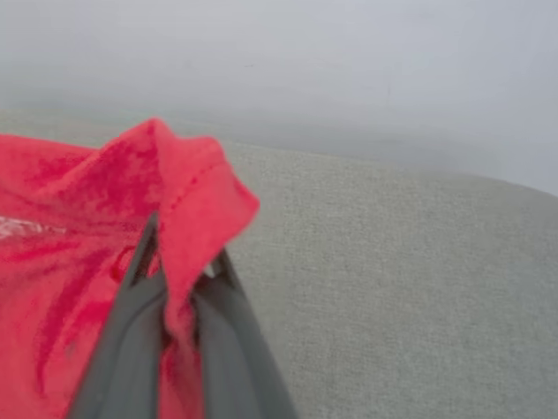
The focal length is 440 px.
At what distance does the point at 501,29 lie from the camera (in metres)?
0.474

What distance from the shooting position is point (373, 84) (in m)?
0.527

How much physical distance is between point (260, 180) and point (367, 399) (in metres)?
0.190

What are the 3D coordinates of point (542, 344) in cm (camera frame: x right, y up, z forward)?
(18.5, -9.6, 35.9)

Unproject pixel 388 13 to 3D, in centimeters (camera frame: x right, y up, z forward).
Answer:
(10.5, 19.4, 45.7)

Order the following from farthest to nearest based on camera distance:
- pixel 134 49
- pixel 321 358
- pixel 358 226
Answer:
pixel 134 49
pixel 358 226
pixel 321 358

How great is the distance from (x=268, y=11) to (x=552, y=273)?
34.3cm

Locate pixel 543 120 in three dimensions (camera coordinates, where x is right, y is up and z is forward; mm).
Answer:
(299, 103, 571)

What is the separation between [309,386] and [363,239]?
13.2cm

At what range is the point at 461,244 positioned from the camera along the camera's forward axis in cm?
39.8

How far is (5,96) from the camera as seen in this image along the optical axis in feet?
1.725

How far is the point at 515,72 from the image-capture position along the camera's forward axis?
516mm

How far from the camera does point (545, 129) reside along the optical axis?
0.583 metres

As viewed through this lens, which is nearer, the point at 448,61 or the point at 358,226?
the point at 358,226

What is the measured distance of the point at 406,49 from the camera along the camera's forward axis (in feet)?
1.605

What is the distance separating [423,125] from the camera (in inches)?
22.81

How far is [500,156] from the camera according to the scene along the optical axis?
2.036ft

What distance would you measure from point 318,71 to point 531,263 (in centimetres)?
27.7

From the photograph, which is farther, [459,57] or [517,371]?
[459,57]

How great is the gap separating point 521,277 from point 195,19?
1.251ft

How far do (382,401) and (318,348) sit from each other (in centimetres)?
5.0

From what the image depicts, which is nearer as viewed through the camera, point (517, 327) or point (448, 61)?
point (517, 327)

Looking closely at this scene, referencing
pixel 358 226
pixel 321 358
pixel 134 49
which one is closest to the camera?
pixel 321 358
